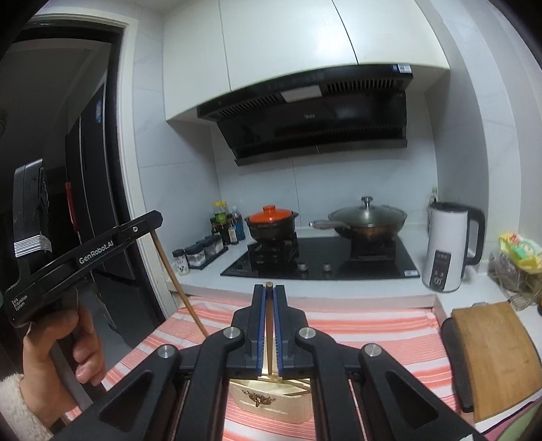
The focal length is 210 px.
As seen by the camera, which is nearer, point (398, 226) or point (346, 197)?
point (398, 226)

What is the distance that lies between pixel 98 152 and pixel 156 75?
47.1cm

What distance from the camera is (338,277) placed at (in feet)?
2.173

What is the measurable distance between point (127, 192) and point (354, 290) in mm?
882

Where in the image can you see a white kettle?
(451,244)

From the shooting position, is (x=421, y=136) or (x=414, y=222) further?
(x=414, y=222)

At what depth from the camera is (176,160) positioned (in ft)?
3.093

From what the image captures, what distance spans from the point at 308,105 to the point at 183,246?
85.5 centimetres

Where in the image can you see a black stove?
(323, 261)

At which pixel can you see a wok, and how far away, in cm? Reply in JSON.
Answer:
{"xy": [368, 221], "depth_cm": 67.5}

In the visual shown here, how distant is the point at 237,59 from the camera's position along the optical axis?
0.668 metres

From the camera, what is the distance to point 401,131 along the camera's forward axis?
2.512 ft

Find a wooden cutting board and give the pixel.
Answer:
(493, 354)

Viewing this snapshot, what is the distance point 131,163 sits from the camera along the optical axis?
0.690m

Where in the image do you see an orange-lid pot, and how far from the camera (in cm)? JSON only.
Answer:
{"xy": [271, 217], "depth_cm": 87.4}

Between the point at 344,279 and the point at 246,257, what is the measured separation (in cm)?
46.9

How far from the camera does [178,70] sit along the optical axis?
0.764 m

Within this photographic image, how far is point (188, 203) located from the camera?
101.4 cm

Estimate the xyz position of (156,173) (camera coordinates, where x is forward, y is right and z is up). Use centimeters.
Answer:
(82.4, -49.9, 21.2)

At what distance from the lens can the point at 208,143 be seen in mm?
1184

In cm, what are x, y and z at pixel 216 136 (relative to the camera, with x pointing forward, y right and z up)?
(120.3, -33.0, 51.9)

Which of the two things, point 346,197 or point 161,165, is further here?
point 346,197
